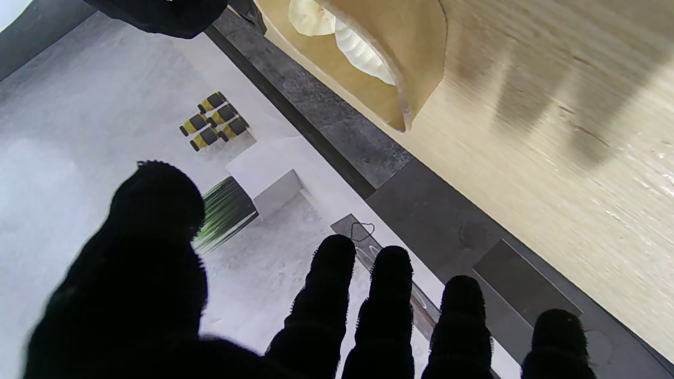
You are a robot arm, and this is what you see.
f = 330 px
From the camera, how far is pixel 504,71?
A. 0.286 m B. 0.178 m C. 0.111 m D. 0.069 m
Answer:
B
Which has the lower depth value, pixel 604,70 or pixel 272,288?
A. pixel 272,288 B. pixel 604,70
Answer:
B
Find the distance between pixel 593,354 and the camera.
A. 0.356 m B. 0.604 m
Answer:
A
